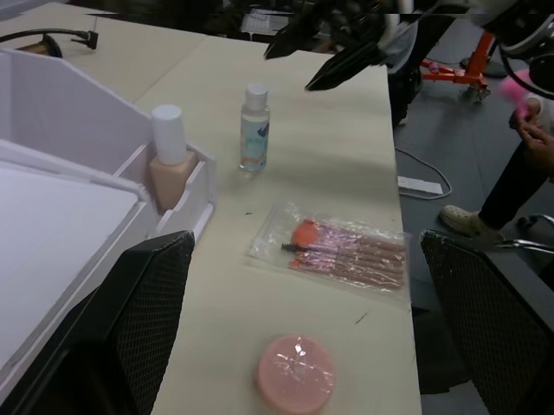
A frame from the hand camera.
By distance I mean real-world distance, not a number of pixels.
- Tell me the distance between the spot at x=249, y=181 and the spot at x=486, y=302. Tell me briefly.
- Looks like 343 mm.
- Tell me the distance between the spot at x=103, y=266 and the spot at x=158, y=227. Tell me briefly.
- Looks like 80 mm.
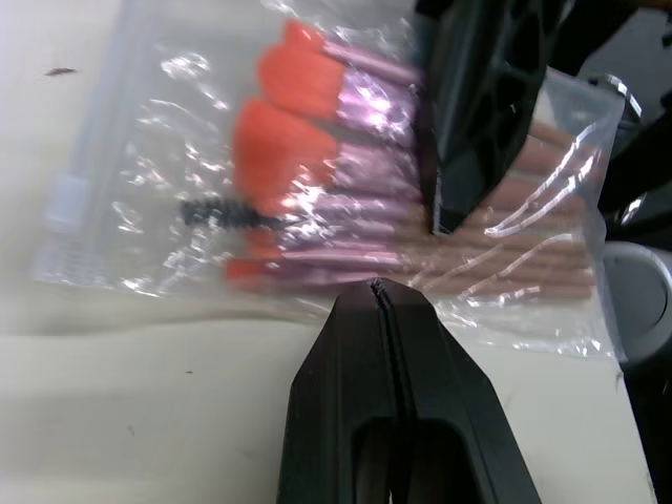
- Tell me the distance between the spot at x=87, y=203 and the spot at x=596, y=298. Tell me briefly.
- Looks like 141 mm.
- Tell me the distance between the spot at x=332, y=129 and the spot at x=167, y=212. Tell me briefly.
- Looks like 48 mm.
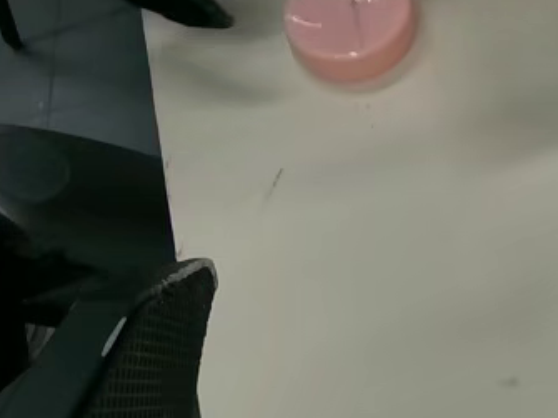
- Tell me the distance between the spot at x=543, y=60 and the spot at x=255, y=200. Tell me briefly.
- Looks like 126 mm.
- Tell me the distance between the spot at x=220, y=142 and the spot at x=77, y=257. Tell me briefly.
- Looks like 226 mm.
